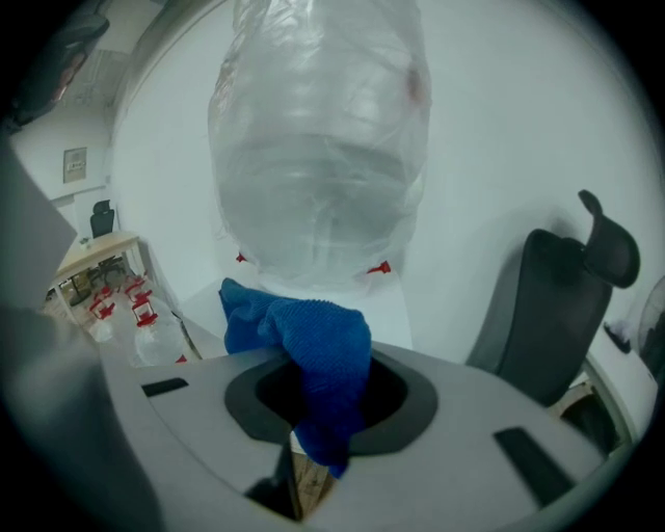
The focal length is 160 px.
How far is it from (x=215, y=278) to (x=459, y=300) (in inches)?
30.50

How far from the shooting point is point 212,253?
1.542 feet

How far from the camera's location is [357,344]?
0.239 ft

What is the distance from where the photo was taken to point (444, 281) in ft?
1.007

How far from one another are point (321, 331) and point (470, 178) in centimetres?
36.4

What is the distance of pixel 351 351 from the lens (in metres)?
0.070

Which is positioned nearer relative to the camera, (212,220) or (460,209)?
(460,209)

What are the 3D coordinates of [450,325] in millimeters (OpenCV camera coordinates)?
(302, 165, 339)

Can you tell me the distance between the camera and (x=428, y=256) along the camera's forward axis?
11.79 inches

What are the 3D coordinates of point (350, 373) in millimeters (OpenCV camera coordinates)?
(8, 52, 65)

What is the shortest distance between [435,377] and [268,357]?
0.267 ft

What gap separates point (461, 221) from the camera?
0.257 metres

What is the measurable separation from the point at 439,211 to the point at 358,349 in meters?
0.307

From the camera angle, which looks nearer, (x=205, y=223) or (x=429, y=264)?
(x=429, y=264)

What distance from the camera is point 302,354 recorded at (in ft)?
0.225

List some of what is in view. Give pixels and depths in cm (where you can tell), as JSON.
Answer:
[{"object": "blue cloth", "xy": [311, 343], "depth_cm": 7.0}, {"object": "white water dispenser", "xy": [387, 303]}]

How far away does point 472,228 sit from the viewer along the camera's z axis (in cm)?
25.3

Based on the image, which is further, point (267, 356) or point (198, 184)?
point (198, 184)
